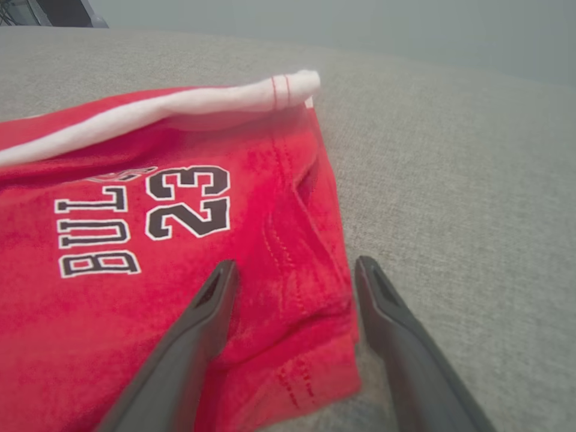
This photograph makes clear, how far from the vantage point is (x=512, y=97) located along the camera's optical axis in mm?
160

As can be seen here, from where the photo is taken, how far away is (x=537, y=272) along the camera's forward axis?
94mm

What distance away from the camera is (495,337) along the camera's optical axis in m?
0.08

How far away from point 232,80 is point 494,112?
0.15 meters

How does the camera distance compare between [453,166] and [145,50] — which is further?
[145,50]

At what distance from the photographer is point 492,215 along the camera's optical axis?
110 mm

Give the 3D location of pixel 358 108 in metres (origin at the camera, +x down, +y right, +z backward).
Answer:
(-0.057, 0.038, -0.163)

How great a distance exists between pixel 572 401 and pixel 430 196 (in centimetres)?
7.7

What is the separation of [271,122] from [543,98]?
0.15 meters

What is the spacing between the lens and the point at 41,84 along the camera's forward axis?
0.758 ft

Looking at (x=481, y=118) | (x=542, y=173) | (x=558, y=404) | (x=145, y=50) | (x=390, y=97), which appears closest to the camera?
(x=558, y=404)

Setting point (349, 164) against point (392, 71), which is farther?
point (392, 71)

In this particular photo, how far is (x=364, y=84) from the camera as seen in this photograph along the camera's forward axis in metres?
0.18

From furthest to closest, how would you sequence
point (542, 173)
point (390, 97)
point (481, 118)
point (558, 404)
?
point (390, 97) → point (481, 118) → point (542, 173) → point (558, 404)

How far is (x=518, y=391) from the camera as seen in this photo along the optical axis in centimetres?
7.3

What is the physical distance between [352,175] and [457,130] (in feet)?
0.20

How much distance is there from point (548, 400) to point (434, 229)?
0.195 ft

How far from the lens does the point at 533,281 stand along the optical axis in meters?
0.09

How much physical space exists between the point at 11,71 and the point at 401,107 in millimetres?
326

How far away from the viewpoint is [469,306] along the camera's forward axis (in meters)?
0.09

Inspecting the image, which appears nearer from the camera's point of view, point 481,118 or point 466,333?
point 466,333

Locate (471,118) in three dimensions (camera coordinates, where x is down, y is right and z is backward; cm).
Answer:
(-4.9, 9.2, -15.0)

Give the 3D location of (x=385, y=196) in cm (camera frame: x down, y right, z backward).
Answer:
(-0.8, 4.0, -12.1)
